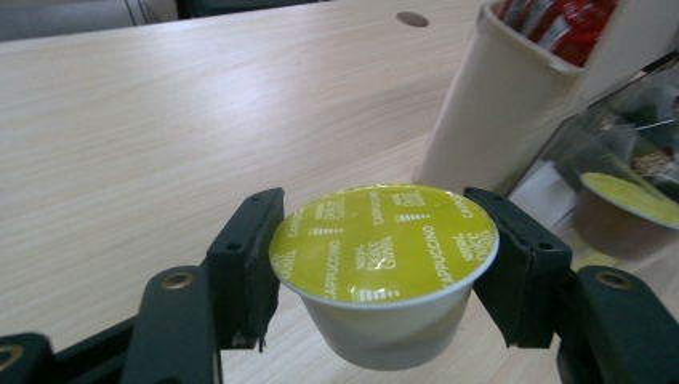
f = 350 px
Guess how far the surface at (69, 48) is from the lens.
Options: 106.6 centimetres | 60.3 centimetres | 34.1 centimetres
34.1 centimetres
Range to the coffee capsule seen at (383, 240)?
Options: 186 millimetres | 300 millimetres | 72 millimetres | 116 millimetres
72 millimetres
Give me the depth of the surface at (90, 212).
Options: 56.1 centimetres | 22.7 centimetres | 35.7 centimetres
22.7 centimetres
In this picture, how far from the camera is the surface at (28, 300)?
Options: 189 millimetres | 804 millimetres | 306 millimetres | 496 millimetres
189 millimetres
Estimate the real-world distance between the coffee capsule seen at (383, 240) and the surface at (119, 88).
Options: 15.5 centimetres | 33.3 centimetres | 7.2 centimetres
33.3 centimetres
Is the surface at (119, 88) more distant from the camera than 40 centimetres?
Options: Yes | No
No
